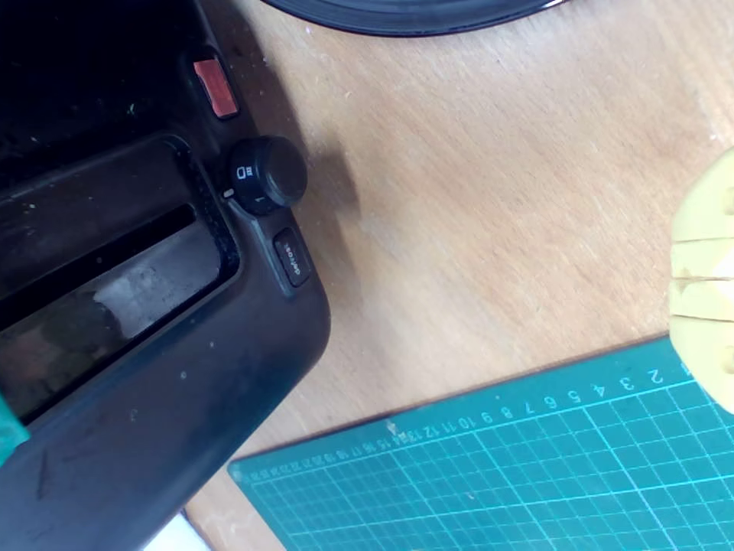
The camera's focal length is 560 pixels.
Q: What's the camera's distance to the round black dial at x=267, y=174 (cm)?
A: Looks like 26.9cm.
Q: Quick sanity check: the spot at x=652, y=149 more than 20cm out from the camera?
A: yes
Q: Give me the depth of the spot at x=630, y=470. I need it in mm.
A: The camera is 317mm from the spot at x=630, y=470.
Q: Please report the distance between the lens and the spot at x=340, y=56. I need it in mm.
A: Close to 297mm.
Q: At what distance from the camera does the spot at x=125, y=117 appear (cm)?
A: The depth is 23.4cm.
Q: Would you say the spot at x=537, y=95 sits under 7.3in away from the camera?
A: no
